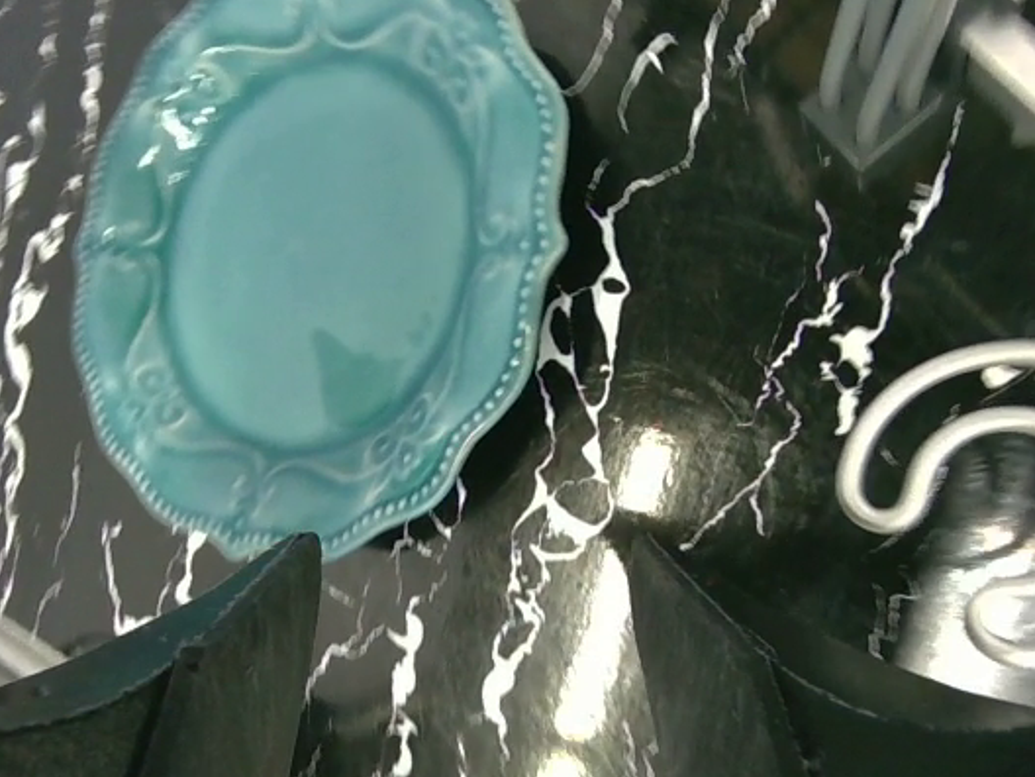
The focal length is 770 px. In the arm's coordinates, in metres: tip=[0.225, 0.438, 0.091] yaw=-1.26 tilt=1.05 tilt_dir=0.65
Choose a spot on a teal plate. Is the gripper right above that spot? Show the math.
Teal plate: pixel (324, 240)
Where the gripper would land: (615, 544)
Error right in the picture ≈ -0.096 m
Error up in the picture ≈ 0.103 m
Picture right, in the arm's axes = (cos(yaw), sin(yaw)) = (cos(-1.26), sin(-1.26)) = (0.306, -0.952)
Picture up, in the arm's axes = (-sin(yaw), cos(yaw)) = (0.952, 0.306)
Move = error right × picture right + error up × picture up = -0.096 × (0.306, -0.952) + 0.103 × (0.952, 0.306) = (0.069, 0.123) m
New position = tip + move = (0.225, 0.438) + (0.069, 0.123) = (0.294, 0.561) m
Length of the move = √(0.069² + 0.123²) = 0.141 m
Lined up (within 0.02 m)? 0.141 ≥ 0.02, so no
